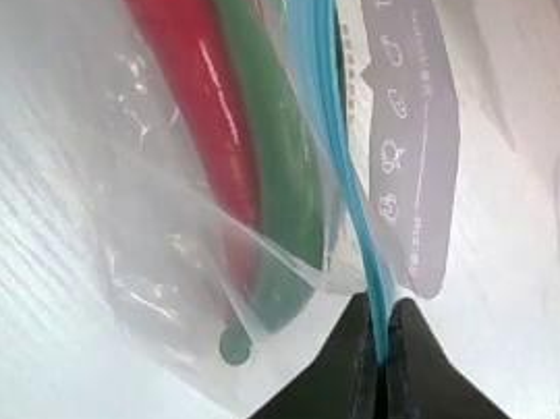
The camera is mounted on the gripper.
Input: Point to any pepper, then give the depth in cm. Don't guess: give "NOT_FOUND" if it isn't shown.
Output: (252, 98), 26 centimetres
